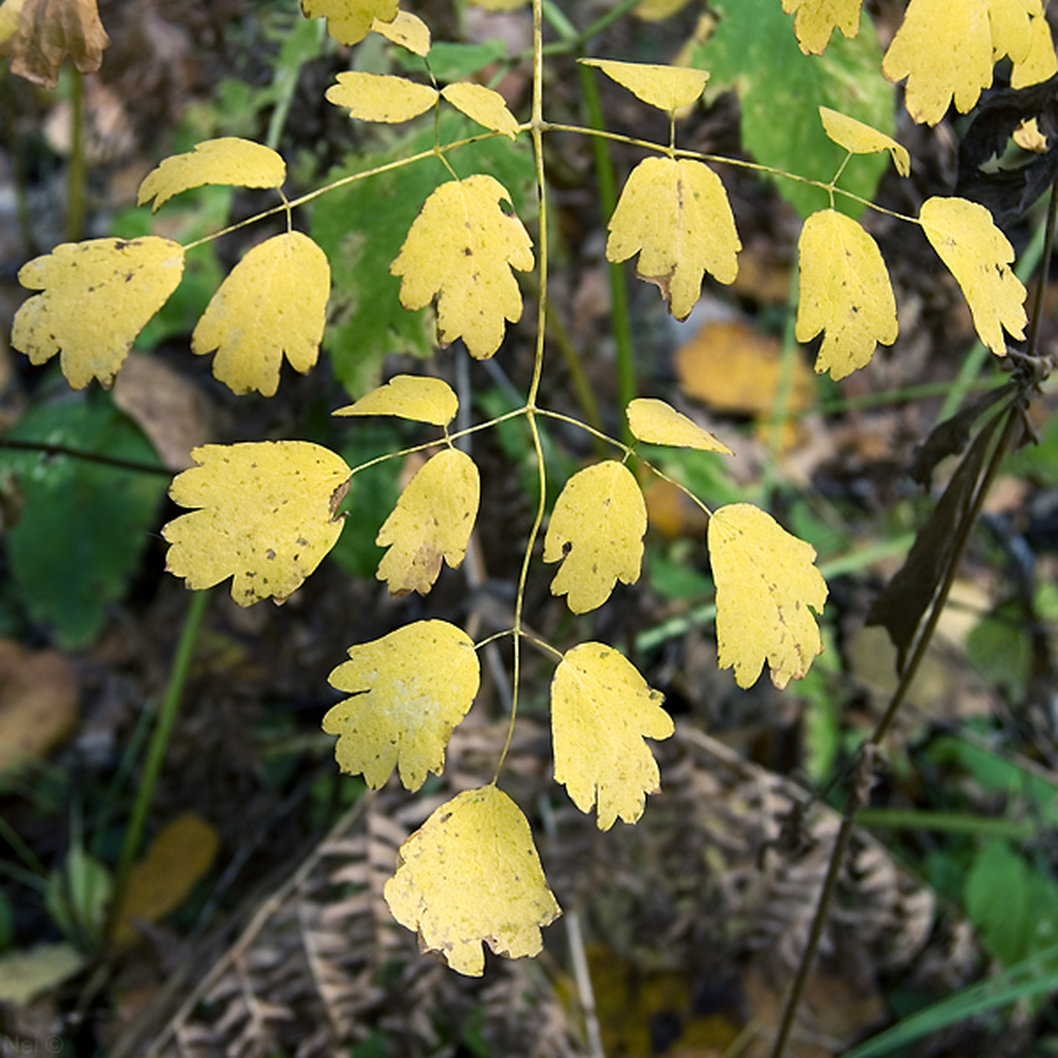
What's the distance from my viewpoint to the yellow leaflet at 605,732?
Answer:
It's about 0.18 meters away.
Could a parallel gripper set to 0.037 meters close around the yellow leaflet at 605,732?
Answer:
yep
